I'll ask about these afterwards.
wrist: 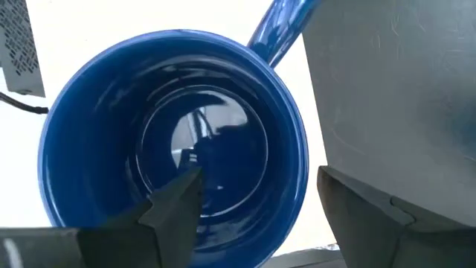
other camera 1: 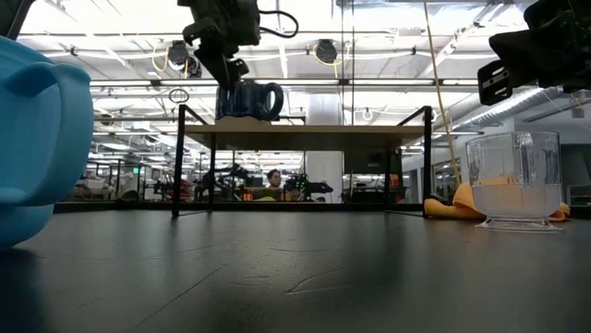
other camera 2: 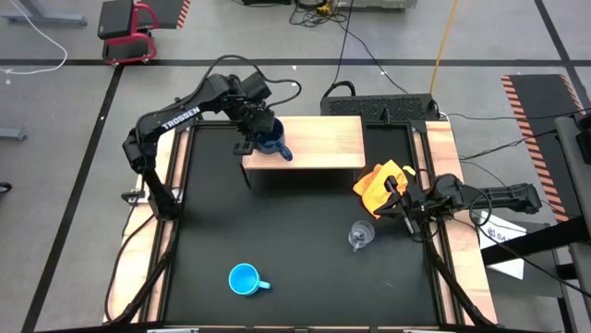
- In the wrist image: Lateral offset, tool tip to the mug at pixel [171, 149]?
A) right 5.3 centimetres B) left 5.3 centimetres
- B
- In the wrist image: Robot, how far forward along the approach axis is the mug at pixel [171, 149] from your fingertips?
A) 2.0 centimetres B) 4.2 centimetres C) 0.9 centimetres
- B
